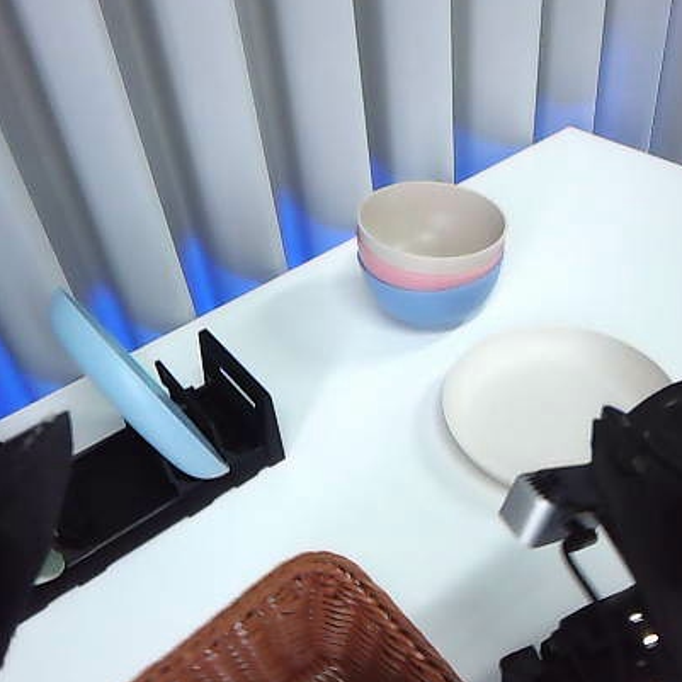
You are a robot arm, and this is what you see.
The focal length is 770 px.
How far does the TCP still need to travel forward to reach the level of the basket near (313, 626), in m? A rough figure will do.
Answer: Still 0.26 m.
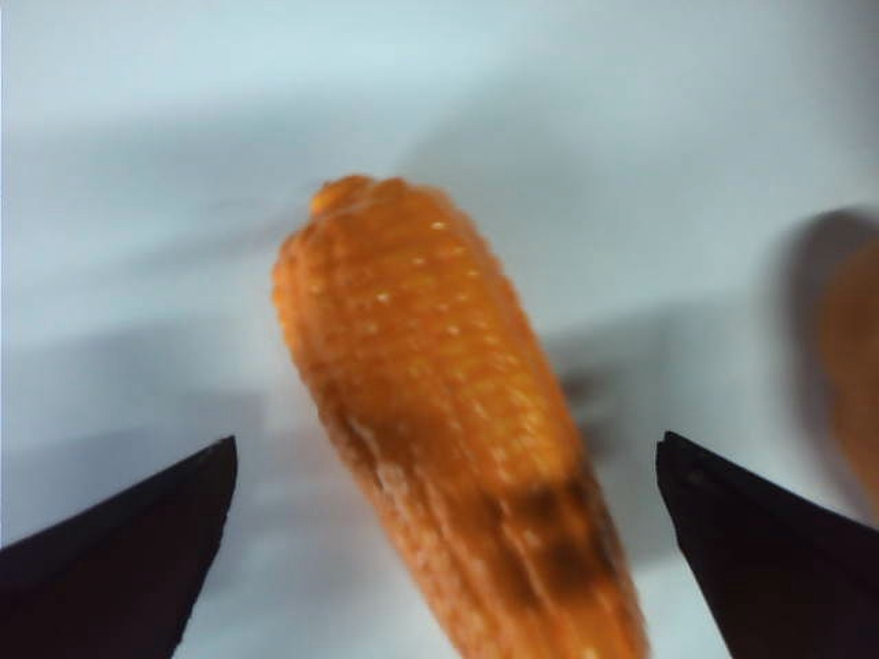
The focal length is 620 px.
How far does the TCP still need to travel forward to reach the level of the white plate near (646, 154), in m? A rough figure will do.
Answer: Still 0.07 m.
